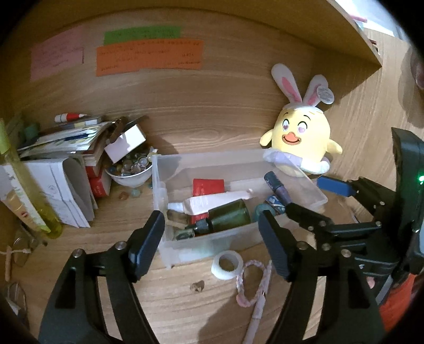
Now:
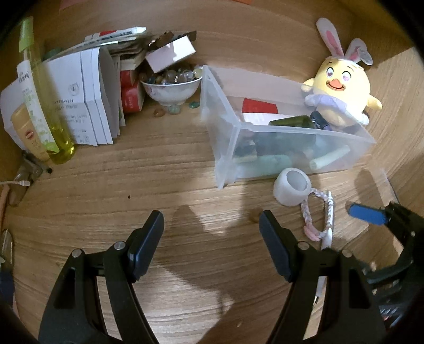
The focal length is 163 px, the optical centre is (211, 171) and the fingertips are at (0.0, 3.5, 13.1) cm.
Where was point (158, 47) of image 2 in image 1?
[114, 138]
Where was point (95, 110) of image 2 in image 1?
[71, 205]
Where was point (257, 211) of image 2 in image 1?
[200, 284]
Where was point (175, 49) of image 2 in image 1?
[128, 140]
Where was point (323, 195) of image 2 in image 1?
[262, 265]
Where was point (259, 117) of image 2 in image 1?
[204, 201]
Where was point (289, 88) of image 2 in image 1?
[238, 158]
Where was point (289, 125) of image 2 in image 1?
[225, 213]
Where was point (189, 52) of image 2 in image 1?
[140, 141]
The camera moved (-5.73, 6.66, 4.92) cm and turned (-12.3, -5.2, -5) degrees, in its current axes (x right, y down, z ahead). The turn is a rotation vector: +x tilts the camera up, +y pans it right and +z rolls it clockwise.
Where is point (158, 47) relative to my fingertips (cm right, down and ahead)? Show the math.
Match in image 1: (114, 138)
Lens distortion: too large to triangulate
Estimated depth ≈ 17.7 cm
Right of the camera ≈ -7.8 cm
Down from the camera ≈ -18.1 cm
Offset = (right, down, depth) - fingertips = (-7.8, -18.1, 17.7) - (0.0, 3.5, 13.1) = (-7.8, -21.6, 4.6) cm
Would the fingertips close on that exact spot? no
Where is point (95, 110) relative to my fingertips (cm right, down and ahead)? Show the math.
Match in image 1: (71, 205)
Lens distortion: too large to triangulate
Estimated depth ≈ 14.6 cm
Right of the camera ≈ -13.7 cm
Down from the camera ≈ -7.2 cm
Offset = (right, down, depth) - fingertips = (-13.7, -7.2, 14.6) - (0.0, 3.5, 13.1) = (-13.7, -10.7, 1.5) cm
Would the fingertips close on that exact spot? no
